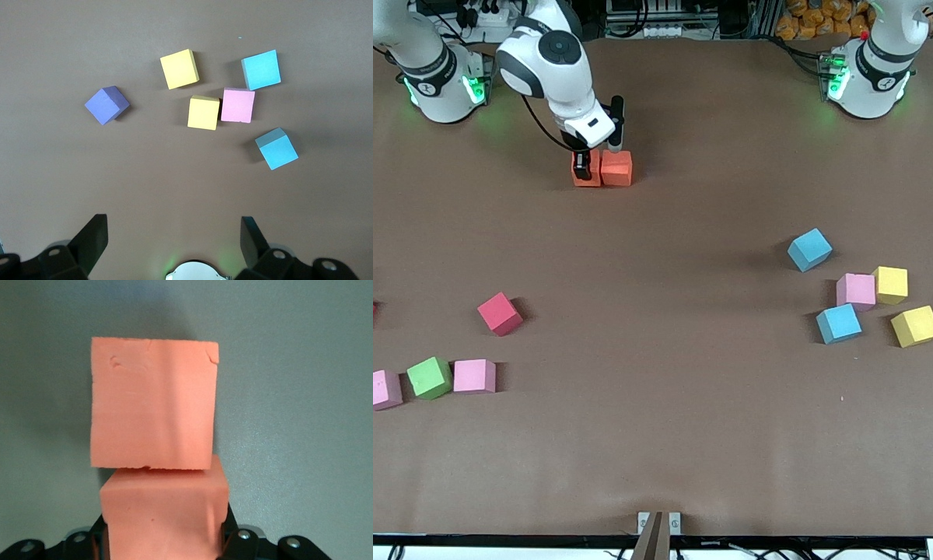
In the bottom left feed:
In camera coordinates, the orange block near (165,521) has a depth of 12 cm.
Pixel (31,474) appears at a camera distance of 19 cm.
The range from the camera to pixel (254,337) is 18 cm.
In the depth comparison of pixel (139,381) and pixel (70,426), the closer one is pixel (139,381).
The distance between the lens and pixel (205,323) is 18 cm.
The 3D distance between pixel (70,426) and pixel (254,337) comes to 14 cm.
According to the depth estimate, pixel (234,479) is 19 cm from the camera.
